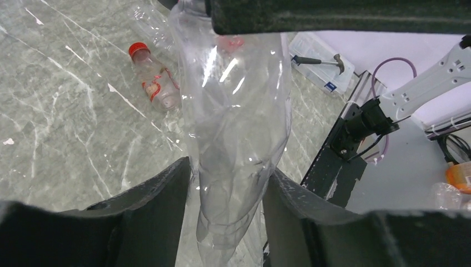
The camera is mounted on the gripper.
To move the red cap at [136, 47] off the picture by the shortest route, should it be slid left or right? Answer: left
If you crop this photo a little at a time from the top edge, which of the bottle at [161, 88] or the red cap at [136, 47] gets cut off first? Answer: the red cap
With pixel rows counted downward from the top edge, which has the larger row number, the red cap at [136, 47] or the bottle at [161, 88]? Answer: the bottle
